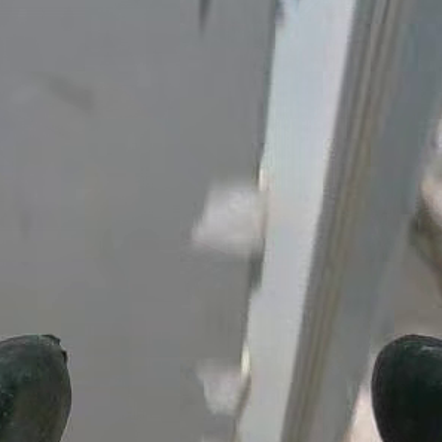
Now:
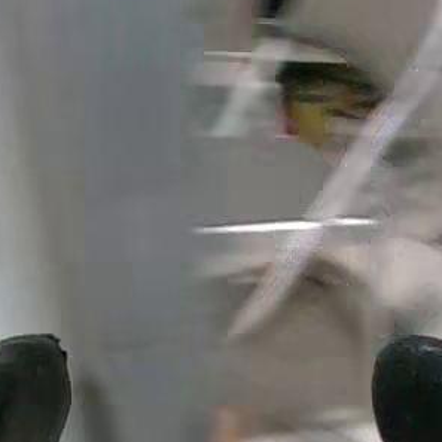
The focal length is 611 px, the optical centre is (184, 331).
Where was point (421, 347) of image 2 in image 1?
on the gripper
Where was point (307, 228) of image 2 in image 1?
hidden
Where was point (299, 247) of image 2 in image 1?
hidden
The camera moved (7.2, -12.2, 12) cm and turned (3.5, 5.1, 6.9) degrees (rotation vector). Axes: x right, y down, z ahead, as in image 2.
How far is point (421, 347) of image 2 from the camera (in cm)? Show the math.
In image 1: it moves with the camera, so can't triangulate
Depth ≈ 9.0 cm
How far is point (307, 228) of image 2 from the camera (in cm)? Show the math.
In image 1: hidden, so can't triangulate
Depth ≈ 90.2 cm
